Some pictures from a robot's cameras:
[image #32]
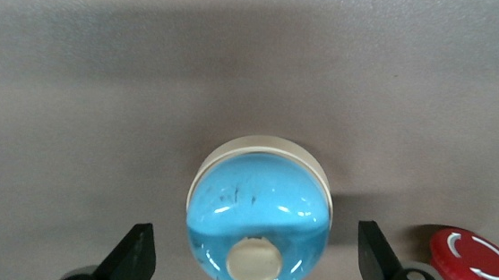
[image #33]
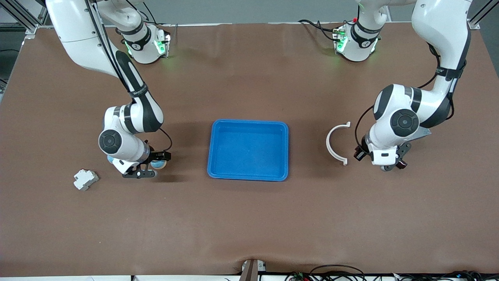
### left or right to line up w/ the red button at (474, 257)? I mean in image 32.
right

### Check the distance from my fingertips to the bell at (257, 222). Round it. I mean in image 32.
4 centimetres

